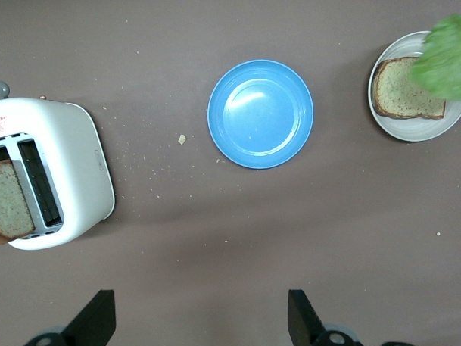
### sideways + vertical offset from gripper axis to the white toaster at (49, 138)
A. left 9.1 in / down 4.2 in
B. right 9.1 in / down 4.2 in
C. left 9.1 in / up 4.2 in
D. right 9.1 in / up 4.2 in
C. left 9.1 in / up 4.2 in

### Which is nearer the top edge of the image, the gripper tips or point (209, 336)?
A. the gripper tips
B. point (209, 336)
A. the gripper tips

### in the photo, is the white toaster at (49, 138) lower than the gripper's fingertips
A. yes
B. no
B. no

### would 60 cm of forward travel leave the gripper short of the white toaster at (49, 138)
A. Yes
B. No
B. No

